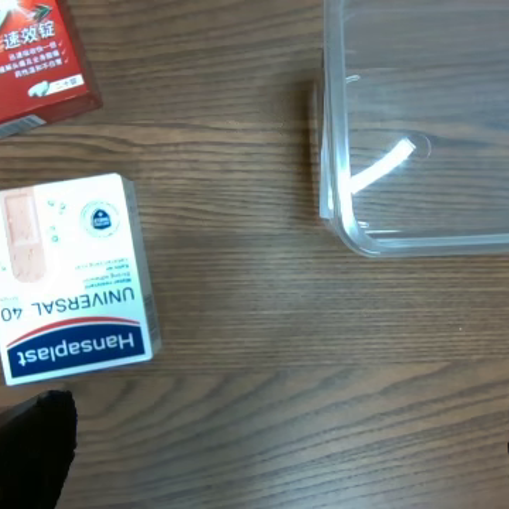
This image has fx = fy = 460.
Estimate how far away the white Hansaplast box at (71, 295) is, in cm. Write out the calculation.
Real size ≈ 10.5 cm
Opposite edges: (52, 184), (84, 371)
Size in pixels = √((84 − 52)² + (371 − 184)²) = 190 px
Depth = focal length × real size / size in pixels = 460 × 10.5 / 190 = 25.4 cm
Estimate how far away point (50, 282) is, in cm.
25.2
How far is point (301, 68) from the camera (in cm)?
29.9
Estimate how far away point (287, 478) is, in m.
0.303
